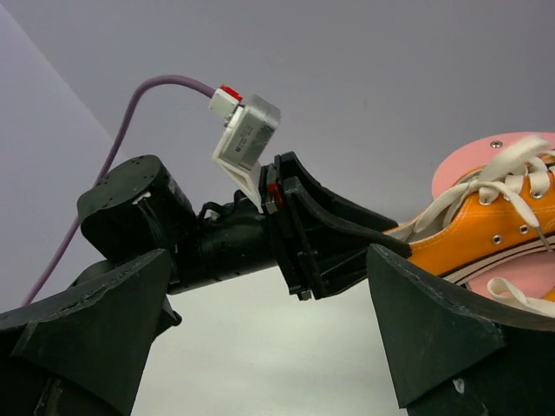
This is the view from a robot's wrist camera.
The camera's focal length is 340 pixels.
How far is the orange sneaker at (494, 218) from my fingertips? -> Roughly 20 centimetres
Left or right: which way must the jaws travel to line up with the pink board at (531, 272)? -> Right
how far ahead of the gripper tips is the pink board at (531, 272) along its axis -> Roughly 6 centimetres
